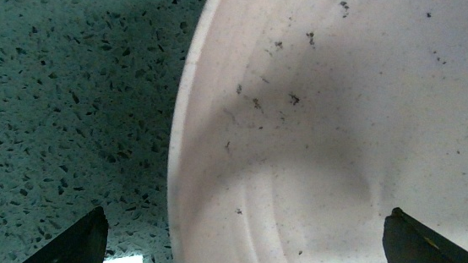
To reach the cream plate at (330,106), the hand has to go right.
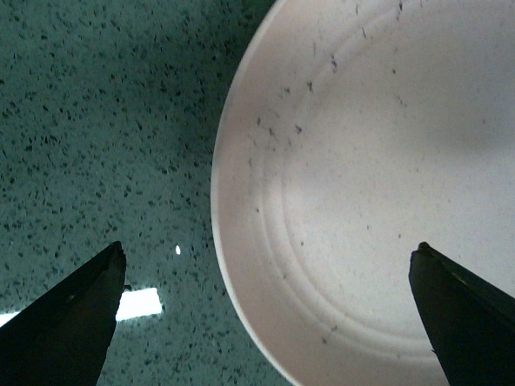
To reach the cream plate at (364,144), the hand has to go right.
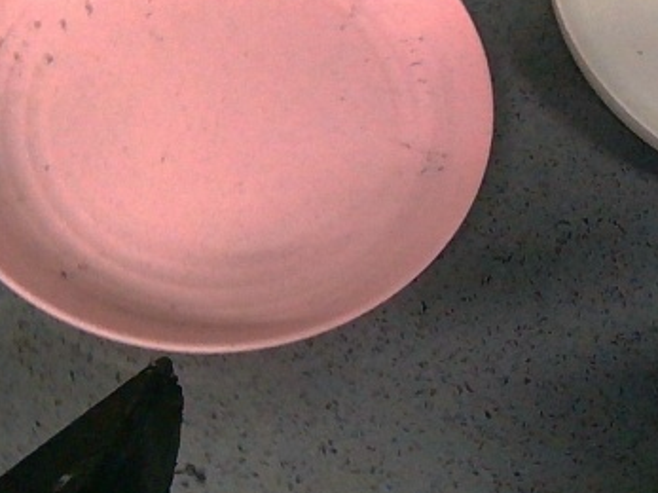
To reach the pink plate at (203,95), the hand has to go left.
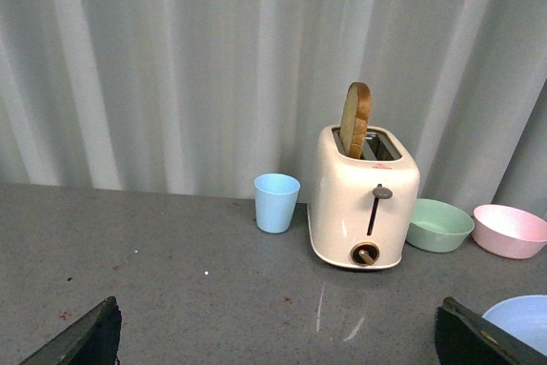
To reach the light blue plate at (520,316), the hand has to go right.
